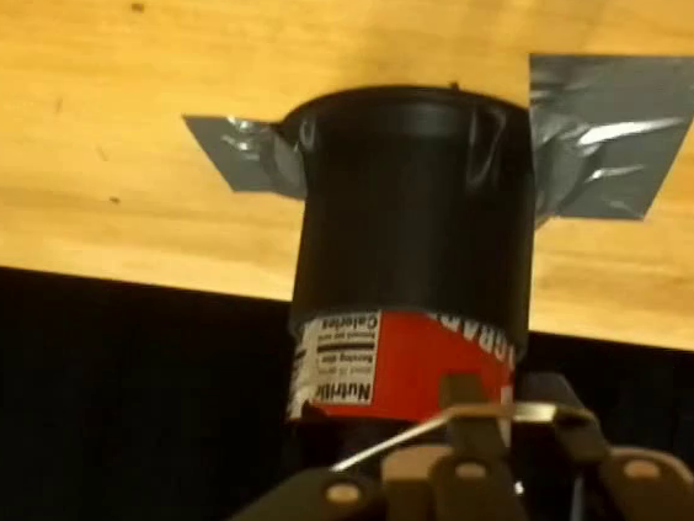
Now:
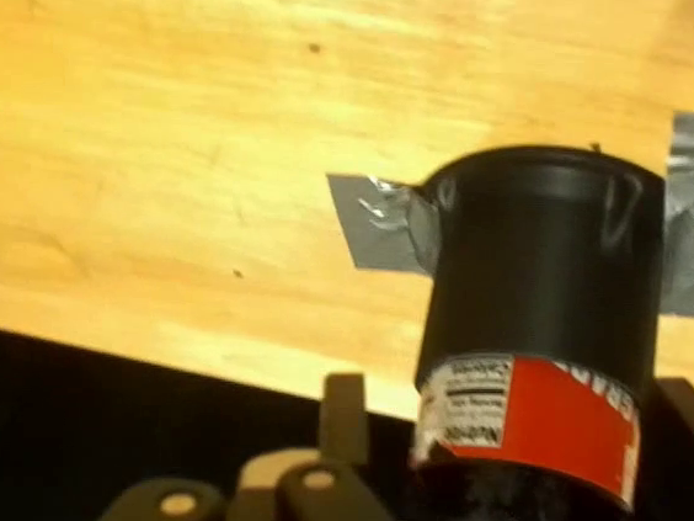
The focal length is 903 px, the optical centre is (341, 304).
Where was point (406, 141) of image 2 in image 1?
[257, 84]
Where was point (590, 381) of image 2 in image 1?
[460, 327]
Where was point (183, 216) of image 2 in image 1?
[44, 155]
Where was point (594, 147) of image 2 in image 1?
[453, 84]
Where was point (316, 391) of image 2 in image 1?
[220, 287]
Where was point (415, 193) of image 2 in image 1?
[275, 132]
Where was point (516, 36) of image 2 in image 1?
out of view
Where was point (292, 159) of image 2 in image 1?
[141, 104]
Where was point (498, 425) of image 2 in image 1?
[369, 382]
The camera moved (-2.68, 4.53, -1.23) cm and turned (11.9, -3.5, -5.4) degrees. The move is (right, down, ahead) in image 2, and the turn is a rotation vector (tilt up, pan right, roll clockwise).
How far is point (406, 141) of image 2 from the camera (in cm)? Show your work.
Match in image 1: (257, 84)
Lens distortion: small
With the camera's turn undone = (257, 84) rotated by (-11.9, 3.5, 5.4) degrees = (326, 272)
Parallax in y = 272 − 141 = 131 px
Pixels from centre = 272 − 304 = -32 px
Depth = (focal length × move down − pixels from centre × move ahead) / parallax = (903 × 4.53 − (-32) × (-1.23)) / 131 = (4090.59 − 39.36) / 131 = 4051.23 / 131 = 30.9 cm
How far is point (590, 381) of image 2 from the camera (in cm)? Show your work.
Match in image 1: (460, 327)
Lens distortion: small
With the camera's turn undone = (460, 327) rotated by (-11.9, 3.5, 5.4) degrees = (509, 534)
Parallax in y = 534 − 381 = 153 px
Pixels from centre = 534 − 304 = 230 px
Depth = (focal length × move down − pixels from centre × move ahead) / parallax = (903 × 4.53 − 230 × (-1.23)) / 153 = (4090.59 − (-282.9)) / 153 = 4373.49 / 153 = 28.6 cm
